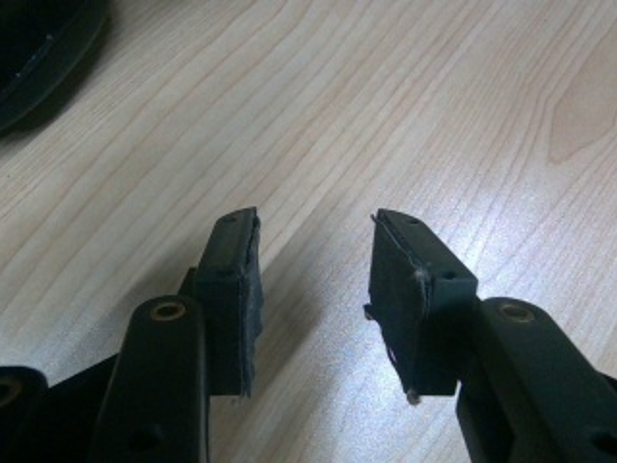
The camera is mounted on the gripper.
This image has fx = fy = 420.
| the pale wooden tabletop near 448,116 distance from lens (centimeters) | 16 |
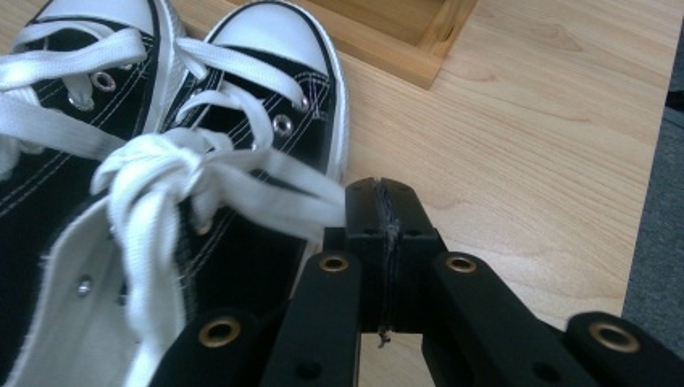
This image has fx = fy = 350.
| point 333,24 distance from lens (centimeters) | 23 |
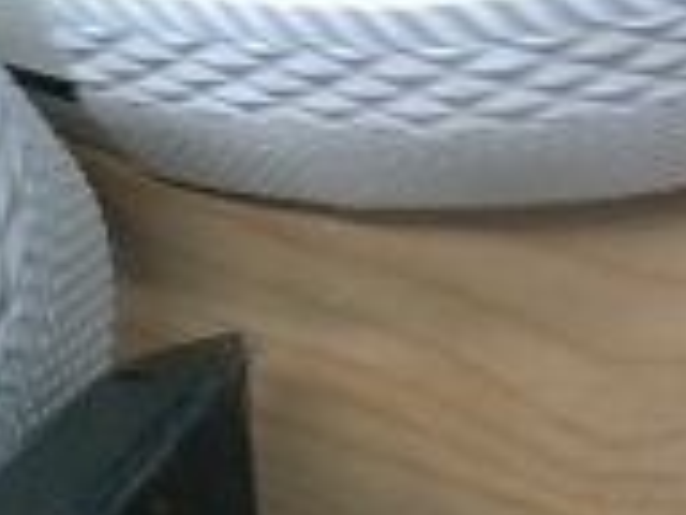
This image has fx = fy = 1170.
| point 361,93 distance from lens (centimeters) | 11 |
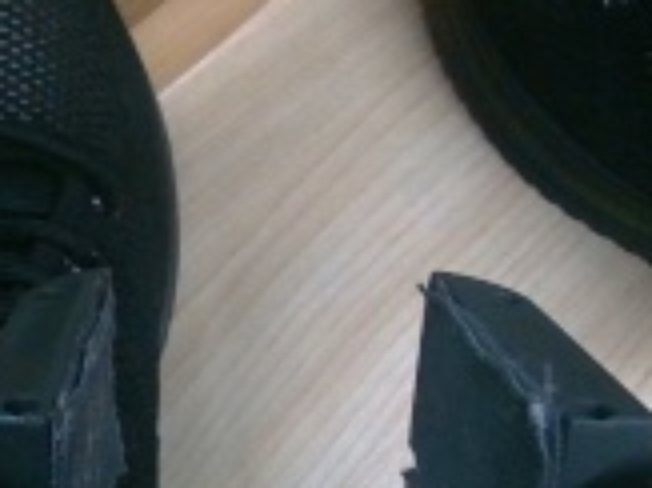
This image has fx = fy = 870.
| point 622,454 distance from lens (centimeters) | 8 |
